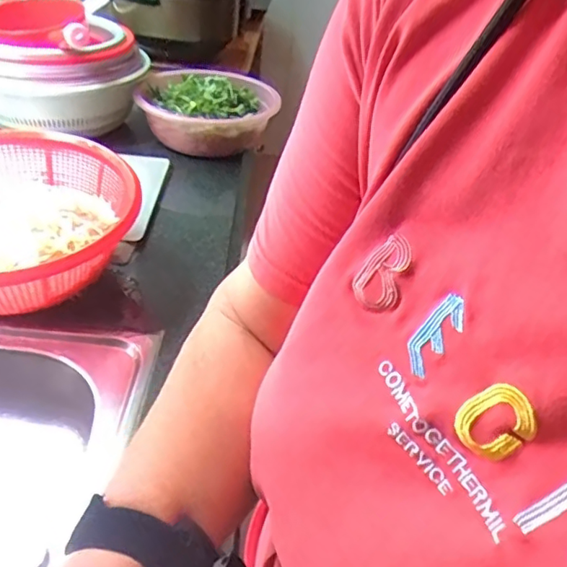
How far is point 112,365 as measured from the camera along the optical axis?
621 millimetres

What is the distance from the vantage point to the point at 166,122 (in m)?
0.956

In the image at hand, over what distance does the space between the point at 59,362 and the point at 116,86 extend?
568mm

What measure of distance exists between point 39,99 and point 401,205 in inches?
34.74

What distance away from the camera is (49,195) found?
69.0cm

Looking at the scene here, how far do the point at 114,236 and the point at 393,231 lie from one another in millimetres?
457

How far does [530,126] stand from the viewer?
6.53 inches

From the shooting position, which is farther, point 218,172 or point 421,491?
point 218,172

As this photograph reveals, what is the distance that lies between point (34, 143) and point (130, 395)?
38.8cm

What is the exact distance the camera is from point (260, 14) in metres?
2.025

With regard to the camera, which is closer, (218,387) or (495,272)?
(495,272)

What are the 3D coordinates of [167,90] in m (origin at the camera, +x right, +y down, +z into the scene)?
(-0.215, -0.358, 1.042)

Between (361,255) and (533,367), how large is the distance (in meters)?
0.074

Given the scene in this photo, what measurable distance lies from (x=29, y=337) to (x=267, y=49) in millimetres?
2169

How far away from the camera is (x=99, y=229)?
655 millimetres

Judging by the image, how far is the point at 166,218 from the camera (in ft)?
2.748

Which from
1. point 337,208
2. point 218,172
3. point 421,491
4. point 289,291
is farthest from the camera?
point 218,172

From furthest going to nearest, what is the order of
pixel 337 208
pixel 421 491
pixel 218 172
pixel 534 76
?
1. pixel 218 172
2. pixel 337 208
3. pixel 421 491
4. pixel 534 76

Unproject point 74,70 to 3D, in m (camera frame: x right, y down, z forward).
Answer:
(-0.345, -0.352, 0.929)

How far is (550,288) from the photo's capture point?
0.511ft

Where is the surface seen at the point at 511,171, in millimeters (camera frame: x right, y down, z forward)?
(69, -34, 171)

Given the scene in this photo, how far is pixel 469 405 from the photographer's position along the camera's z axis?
0.176m

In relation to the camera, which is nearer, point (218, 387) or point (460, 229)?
point (460, 229)
